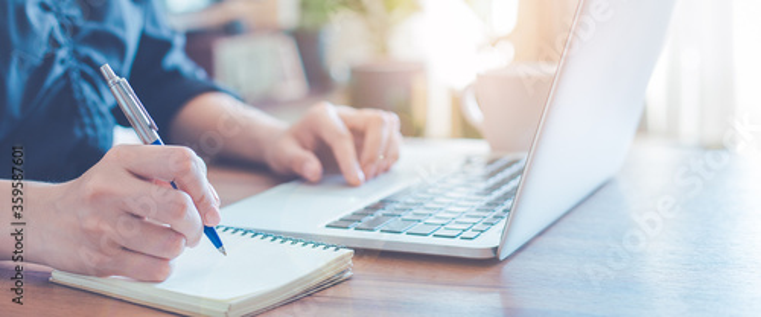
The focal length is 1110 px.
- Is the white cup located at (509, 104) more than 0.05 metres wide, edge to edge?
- Yes
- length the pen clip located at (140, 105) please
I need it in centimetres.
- 3.8 centimetres
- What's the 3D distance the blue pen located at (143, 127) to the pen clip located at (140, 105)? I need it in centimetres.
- 1.4 centimetres
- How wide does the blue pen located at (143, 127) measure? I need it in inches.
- 0.5 inches
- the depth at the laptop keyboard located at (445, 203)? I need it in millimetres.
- 814 millimetres
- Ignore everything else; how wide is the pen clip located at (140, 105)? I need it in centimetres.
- 0.4 centimetres
